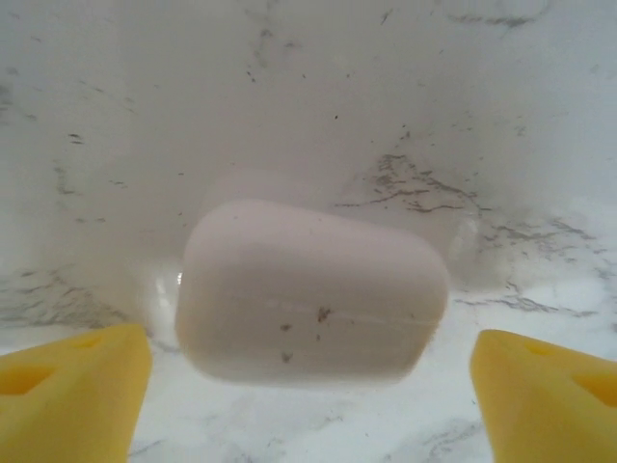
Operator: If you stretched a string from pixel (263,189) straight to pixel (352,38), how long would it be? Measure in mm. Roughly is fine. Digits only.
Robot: 37
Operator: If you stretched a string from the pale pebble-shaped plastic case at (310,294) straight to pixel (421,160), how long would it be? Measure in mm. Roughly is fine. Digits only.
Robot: 41
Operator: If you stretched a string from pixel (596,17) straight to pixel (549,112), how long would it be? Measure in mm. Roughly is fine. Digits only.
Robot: 20
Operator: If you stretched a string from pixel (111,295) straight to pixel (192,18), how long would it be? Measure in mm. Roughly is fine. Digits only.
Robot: 66
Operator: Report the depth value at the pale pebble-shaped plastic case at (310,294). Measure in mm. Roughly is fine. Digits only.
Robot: 76
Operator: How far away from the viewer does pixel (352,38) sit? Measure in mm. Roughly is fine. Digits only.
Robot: 75
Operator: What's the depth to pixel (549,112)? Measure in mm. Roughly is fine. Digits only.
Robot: 86
